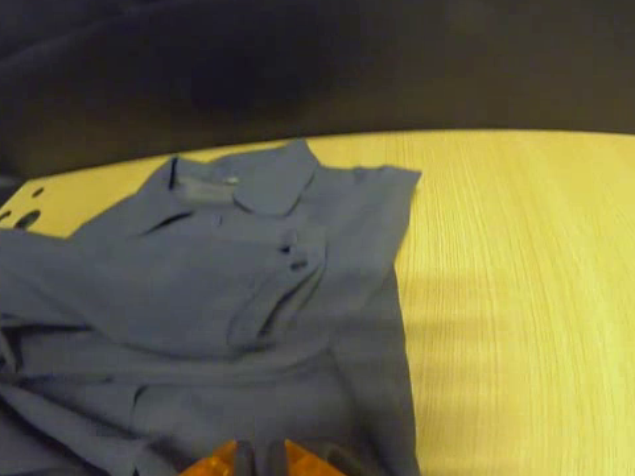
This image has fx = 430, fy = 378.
<question>Find the depth of the table at (598, 361). Tell me briefly.</question>
<answer>Roughly 23.1 centimetres from the viewpoint.</answer>
